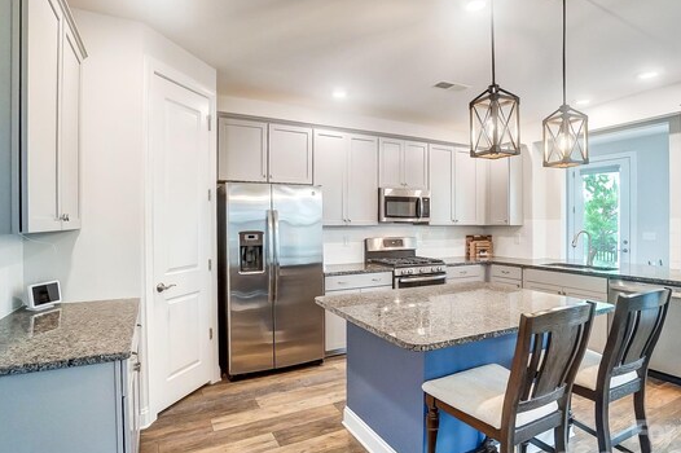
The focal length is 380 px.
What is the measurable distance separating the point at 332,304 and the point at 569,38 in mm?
2474

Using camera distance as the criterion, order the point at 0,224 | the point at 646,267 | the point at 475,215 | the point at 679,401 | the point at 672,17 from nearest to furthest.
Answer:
the point at 0,224, the point at 672,17, the point at 679,401, the point at 646,267, the point at 475,215

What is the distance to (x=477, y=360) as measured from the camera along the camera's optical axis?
1.99m

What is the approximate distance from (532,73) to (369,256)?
2.54 meters

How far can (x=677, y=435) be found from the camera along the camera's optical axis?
7.77 feet

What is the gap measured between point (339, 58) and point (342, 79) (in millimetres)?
414

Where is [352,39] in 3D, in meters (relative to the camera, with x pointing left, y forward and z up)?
(-0.09, 2.66, 1.34)

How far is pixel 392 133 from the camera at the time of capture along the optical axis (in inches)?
179

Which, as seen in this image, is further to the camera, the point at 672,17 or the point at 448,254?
the point at 448,254

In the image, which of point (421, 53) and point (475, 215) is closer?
point (421, 53)

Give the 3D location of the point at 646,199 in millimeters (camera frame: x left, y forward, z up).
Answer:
(-4217, 5043, 368)

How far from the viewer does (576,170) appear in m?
5.71

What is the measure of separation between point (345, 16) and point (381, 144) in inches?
81.7

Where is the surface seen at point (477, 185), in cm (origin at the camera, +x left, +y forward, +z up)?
(-185, 501, 55)

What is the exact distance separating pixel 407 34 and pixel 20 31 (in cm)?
211

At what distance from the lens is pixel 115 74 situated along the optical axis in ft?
7.98

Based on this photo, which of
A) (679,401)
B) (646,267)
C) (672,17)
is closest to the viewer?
(672,17)

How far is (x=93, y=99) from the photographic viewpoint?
2.39 meters

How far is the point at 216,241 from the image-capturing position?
3.30m

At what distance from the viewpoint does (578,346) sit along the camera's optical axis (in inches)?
59.1

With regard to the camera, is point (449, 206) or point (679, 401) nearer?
point (679, 401)

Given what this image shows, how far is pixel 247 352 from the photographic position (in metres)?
3.35

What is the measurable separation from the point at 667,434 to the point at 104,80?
425cm
